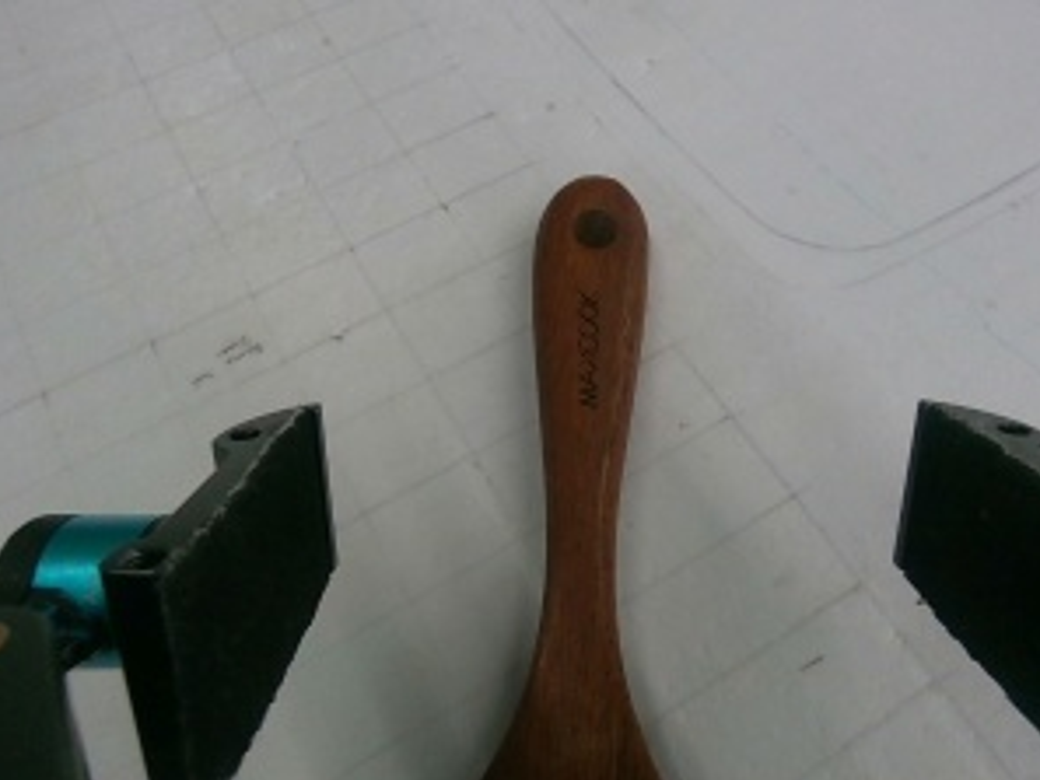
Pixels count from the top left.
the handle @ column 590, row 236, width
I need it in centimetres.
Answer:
Probably around 1.6 centimetres.
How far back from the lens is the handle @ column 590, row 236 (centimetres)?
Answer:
Maybe 15.7 centimetres.
